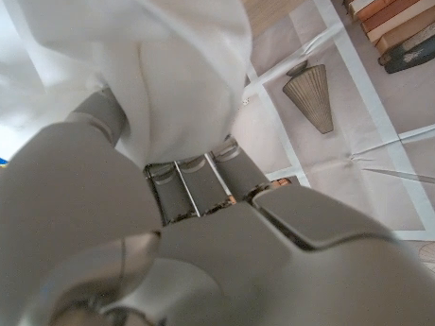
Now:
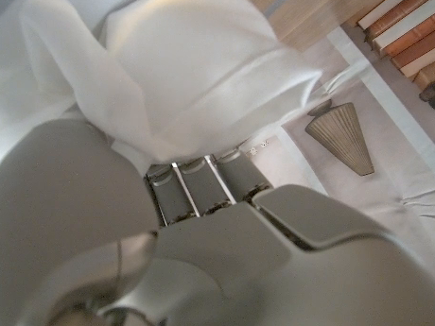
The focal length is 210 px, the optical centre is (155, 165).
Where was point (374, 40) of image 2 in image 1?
[351, 3]
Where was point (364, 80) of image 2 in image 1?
[337, 43]
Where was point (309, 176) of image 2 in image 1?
[281, 133]
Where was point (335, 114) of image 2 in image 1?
[309, 76]
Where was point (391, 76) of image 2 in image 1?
[359, 40]
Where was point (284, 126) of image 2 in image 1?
[265, 84]
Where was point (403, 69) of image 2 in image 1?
[369, 34]
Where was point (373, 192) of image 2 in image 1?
[329, 148]
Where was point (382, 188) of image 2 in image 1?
[337, 145]
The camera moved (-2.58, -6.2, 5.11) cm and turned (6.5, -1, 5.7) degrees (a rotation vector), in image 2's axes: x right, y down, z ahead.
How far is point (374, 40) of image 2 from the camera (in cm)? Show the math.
Match in image 1: (351, 3)
Lens distortion: small, but non-square pixels can throw off triangulation
Depth by eye ≈ 31.6 cm
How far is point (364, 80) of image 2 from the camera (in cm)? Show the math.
Match in image 1: (337, 43)
Lens distortion: small, but non-square pixels can throw off triangulation
Depth by eye ≈ 33.6 cm
